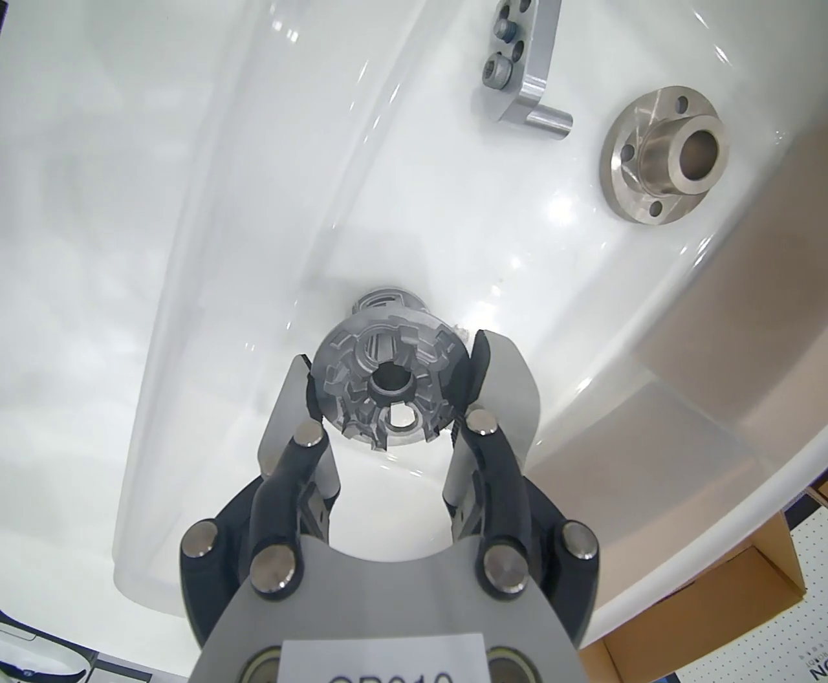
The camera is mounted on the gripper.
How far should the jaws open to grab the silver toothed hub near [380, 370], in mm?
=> I'd put it at 54 millimeters.
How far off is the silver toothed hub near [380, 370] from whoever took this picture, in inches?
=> Its depth is about 4.5 inches.
